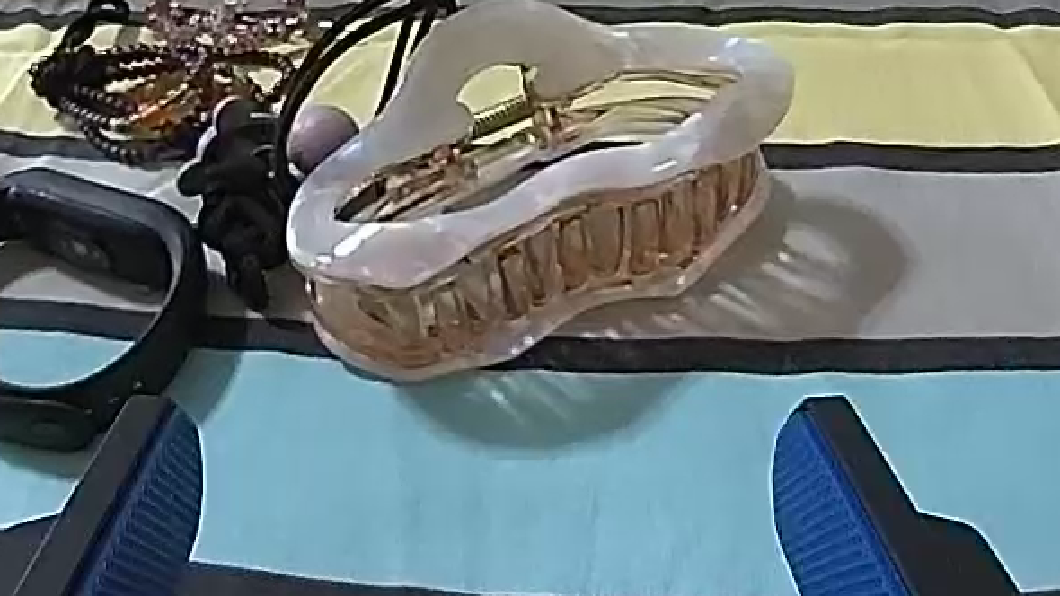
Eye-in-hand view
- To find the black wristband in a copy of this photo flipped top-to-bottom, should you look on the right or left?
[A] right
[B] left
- B
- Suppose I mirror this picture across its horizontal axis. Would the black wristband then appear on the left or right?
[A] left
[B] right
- A
